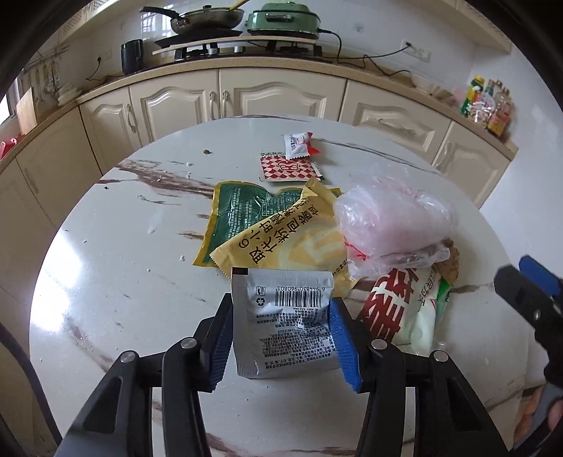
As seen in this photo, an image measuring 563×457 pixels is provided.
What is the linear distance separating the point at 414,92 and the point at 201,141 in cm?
65.4

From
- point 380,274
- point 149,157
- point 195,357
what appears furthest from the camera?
point 149,157

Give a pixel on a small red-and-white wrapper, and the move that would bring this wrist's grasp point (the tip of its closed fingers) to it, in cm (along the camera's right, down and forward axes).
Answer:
[299, 145], offset (2.0, -14.7, 9.9)

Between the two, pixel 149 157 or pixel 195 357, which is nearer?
pixel 195 357

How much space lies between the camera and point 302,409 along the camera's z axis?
0.09 meters

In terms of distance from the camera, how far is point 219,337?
8.2 centimetres

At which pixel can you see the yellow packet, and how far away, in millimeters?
[281,243], 129 millimeters

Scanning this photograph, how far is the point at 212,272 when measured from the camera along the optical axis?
0.445 ft

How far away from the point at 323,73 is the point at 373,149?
42.9 centimetres

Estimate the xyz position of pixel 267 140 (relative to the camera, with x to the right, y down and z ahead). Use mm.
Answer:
(-17, -132, 253)

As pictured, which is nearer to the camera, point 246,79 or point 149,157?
point 149,157

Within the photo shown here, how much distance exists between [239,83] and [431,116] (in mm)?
639

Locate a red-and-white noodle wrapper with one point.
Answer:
[404, 306]

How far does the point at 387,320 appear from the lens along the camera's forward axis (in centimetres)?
10.5

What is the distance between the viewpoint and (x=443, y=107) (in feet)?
1.51

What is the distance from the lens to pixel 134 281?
124 millimetres

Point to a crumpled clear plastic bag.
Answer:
[394, 225]

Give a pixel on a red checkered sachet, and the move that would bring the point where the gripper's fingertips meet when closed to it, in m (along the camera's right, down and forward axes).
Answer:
[288,168], offset (0.008, -0.112, 0.081)

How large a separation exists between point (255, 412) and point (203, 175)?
0.656ft

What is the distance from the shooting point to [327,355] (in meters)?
0.10

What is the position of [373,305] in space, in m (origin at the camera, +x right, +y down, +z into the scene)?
(0.051, 0.034, 0.111)

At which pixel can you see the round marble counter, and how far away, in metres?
(133, 267), 0.131 metres

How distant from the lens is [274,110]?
611 mm
